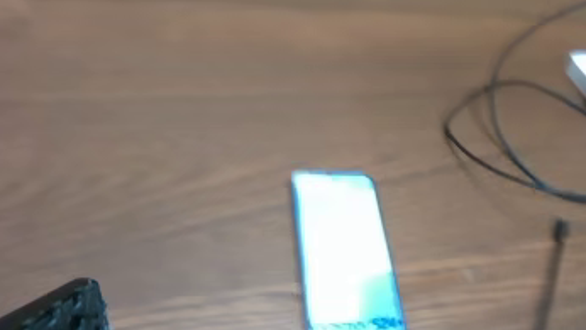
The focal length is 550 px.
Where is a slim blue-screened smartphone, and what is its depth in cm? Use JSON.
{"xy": [348, 273], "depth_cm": 44.2}
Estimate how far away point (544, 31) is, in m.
0.825
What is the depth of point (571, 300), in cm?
49.5
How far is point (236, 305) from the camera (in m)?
0.406
